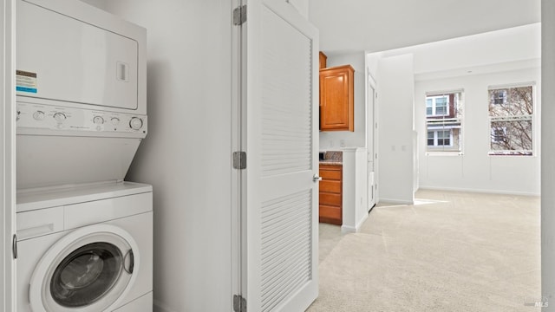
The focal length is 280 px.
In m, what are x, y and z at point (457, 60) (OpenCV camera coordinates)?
(3.73, -1.98, 5.74)

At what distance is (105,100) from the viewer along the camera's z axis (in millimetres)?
1461

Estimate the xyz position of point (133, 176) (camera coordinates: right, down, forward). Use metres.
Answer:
(-0.97, 0.14, 1.88)

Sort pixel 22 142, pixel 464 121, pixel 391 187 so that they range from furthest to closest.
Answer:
pixel 464 121, pixel 391 187, pixel 22 142

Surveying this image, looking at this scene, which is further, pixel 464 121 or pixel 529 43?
pixel 464 121

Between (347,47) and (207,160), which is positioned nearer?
(207,160)

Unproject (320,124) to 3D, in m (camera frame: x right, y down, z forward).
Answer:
(0.67, -0.49, 4.32)

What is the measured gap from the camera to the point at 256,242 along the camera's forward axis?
1390 millimetres

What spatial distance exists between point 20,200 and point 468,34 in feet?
15.9

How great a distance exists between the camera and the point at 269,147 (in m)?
1.50

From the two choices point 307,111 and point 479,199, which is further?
point 479,199

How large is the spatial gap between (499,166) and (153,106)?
742cm

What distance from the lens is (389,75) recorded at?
5.39m

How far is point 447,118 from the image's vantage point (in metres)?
6.86

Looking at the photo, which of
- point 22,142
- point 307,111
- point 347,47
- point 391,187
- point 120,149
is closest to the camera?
point 22,142

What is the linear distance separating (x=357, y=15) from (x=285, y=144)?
2.35 metres

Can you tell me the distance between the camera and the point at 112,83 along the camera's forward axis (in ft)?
4.87

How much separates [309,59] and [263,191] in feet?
3.40

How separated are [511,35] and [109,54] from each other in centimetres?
579

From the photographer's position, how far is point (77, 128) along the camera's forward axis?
1367 mm

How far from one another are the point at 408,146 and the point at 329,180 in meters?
2.35

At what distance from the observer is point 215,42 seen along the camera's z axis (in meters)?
1.45

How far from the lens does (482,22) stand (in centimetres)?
338
